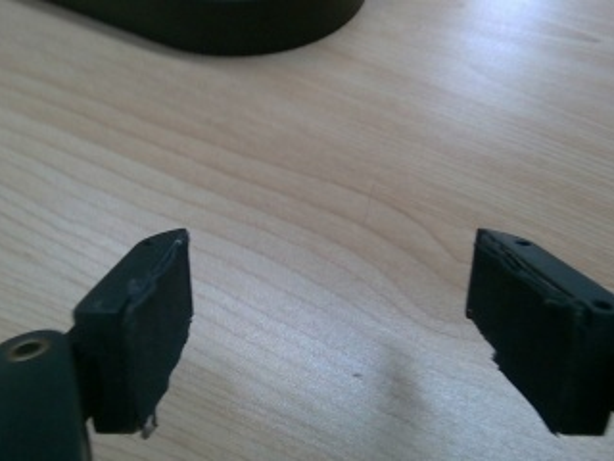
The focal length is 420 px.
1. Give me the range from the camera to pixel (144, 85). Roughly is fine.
Looks like 8 inches.
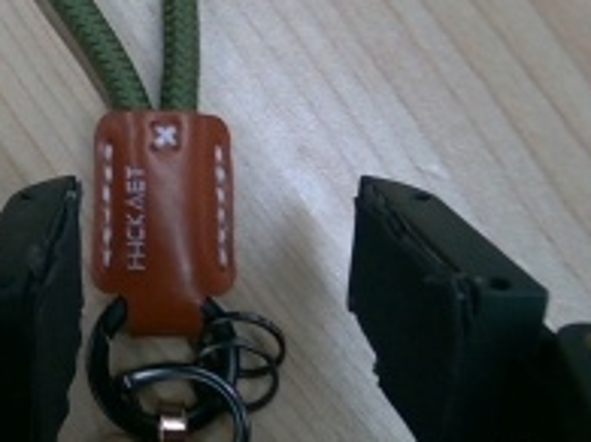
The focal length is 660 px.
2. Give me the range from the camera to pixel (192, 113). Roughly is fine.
Looks like 5 inches.
